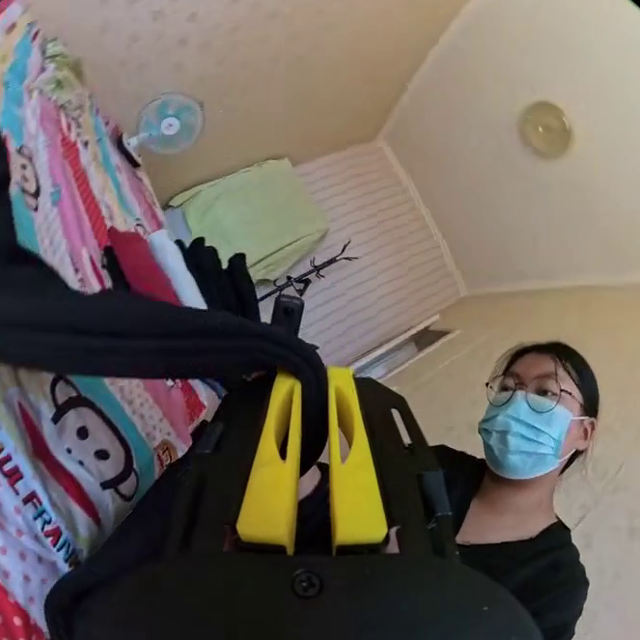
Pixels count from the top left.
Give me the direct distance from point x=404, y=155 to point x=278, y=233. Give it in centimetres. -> roughly 168 centimetres
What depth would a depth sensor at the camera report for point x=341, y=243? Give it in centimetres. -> roughly 303 centimetres
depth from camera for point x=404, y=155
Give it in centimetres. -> roughly 273 centimetres
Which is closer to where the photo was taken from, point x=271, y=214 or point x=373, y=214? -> point x=271, y=214
